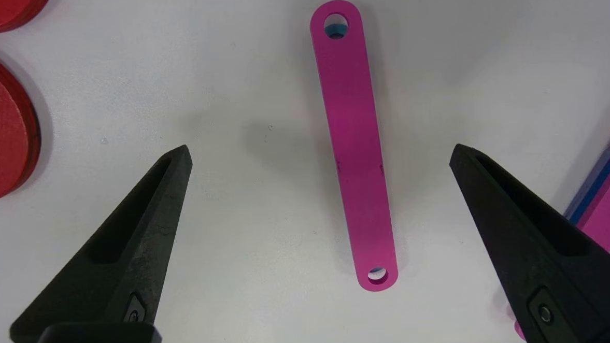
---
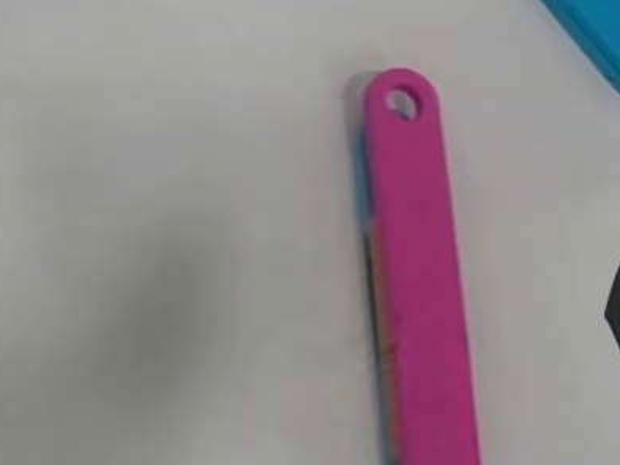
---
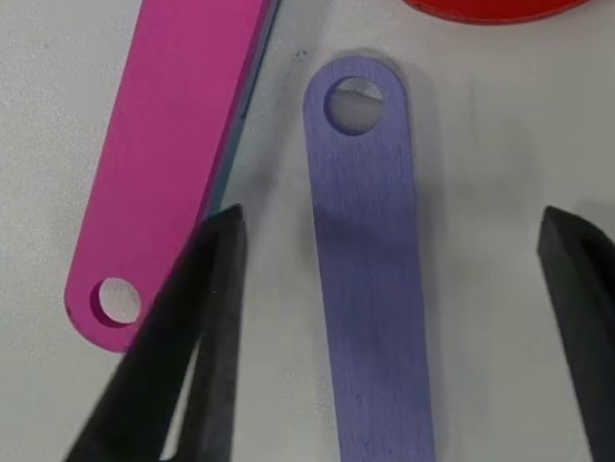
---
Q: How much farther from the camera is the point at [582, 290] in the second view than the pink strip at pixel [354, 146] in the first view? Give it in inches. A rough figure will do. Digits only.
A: 6
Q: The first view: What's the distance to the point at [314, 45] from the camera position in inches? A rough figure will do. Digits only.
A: 5
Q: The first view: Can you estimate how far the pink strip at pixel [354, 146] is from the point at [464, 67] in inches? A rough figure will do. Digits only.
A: 2
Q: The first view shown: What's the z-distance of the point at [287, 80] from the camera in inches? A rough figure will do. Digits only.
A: 6
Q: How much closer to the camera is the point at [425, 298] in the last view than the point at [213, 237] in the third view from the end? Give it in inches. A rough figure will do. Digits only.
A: 1
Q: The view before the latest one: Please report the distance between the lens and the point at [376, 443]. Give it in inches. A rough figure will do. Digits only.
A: 10
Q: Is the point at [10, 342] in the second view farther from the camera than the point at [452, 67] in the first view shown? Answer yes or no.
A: yes
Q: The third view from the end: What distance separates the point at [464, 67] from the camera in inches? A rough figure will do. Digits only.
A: 6
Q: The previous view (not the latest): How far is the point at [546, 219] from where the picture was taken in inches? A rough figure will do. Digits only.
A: 11
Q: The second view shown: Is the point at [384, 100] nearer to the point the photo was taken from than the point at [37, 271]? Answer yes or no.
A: no
